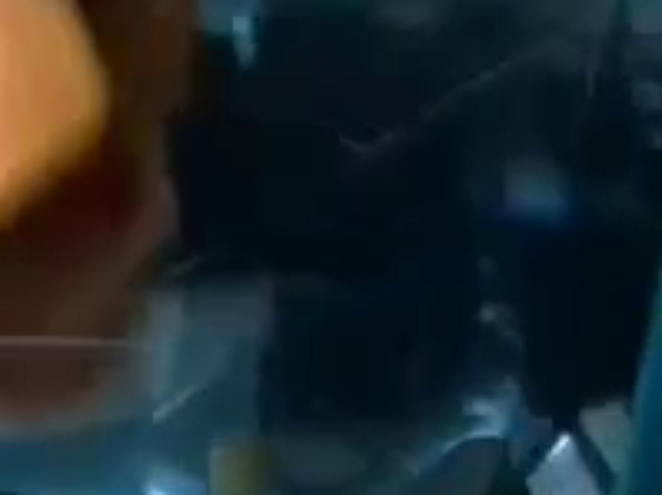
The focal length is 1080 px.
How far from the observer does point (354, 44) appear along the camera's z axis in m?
0.160

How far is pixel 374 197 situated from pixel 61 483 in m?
0.053

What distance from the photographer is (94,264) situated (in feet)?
0.506

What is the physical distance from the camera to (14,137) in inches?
5.62

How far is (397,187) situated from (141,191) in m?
0.035

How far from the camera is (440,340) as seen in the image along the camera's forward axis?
136 millimetres

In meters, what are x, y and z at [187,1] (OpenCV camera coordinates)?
(-0.020, -0.036, 0.170)

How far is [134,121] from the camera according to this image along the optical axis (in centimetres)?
16.2

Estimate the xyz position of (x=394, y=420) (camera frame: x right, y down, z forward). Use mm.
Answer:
(8, 21, 133)

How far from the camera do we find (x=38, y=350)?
5.95 inches

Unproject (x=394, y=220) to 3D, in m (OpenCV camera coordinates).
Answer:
(0.009, -0.003, 0.145)

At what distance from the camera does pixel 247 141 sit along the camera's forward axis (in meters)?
0.157

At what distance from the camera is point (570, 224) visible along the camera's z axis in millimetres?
137

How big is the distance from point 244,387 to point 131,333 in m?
0.018

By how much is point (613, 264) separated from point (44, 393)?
74 mm

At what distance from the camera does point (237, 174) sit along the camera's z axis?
155 mm

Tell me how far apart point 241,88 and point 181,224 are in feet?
0.073

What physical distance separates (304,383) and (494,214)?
33 millimetres
